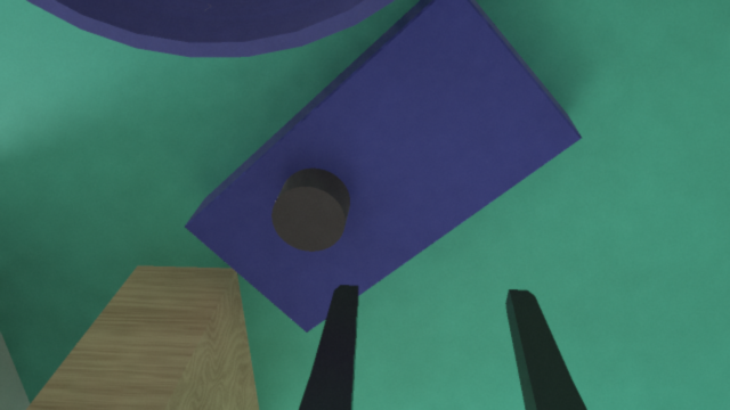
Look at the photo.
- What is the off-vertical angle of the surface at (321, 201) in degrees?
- ~90 deg
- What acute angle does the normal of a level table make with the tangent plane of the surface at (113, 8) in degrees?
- ~16 deg
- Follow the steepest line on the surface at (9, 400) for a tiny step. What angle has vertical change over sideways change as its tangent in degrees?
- ~68 deg
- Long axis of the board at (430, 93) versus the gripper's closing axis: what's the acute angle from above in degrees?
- ~44 deg
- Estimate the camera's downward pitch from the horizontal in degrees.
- ~62 deg
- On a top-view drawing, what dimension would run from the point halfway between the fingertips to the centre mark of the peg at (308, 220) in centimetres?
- ~3.0 cm
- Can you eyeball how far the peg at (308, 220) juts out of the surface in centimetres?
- ~1.1 cm
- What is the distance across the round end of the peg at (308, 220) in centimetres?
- ~1.8 cm
